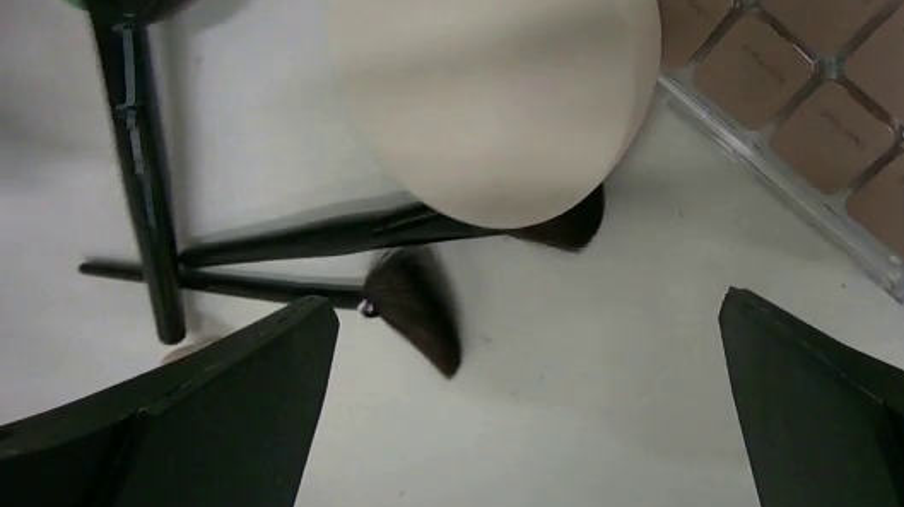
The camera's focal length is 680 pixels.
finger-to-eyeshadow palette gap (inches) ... 3.2
